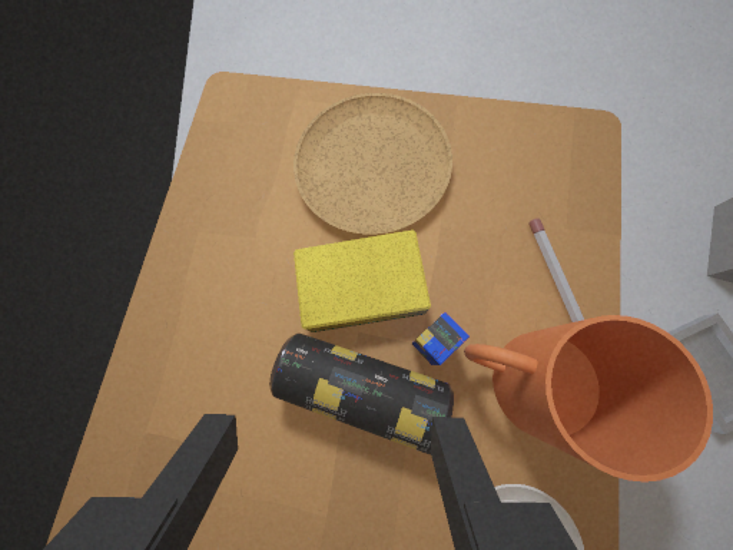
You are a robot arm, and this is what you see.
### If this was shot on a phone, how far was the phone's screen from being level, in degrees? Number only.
15

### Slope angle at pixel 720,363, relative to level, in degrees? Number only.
0

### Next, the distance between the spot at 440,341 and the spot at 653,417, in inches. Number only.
5

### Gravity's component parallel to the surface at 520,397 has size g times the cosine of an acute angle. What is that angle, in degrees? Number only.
0

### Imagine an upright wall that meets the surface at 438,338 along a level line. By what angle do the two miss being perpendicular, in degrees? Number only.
0

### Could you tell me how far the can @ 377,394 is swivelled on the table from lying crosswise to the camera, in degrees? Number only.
18

